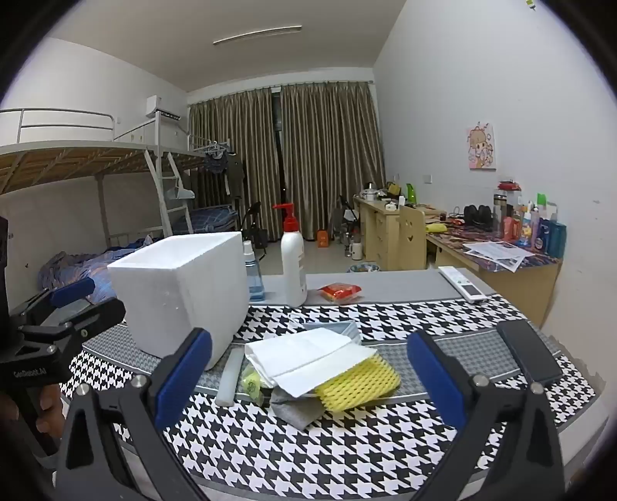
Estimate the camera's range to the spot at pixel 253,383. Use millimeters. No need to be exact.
232 mm
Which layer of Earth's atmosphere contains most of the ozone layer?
The stratosphere
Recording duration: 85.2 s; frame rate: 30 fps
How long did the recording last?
The recording lasted 85.2 s.
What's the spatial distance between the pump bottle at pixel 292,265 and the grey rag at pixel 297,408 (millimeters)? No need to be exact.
256 mm
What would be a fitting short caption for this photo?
Gripper facing a cluttered table in a dorm-style room
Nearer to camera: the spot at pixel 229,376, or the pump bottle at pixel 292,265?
the spot at pixel 229,376
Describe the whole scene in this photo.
A table with a black and white patterned cover holds a white container, a pump bottle, and a pile of cloths, with gripper parts in the foreground. Behind it is a room with a metal loft bed on the left, long curtains at the back, and cluttered desks on the right.
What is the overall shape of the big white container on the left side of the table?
Box-like, roughly a cube
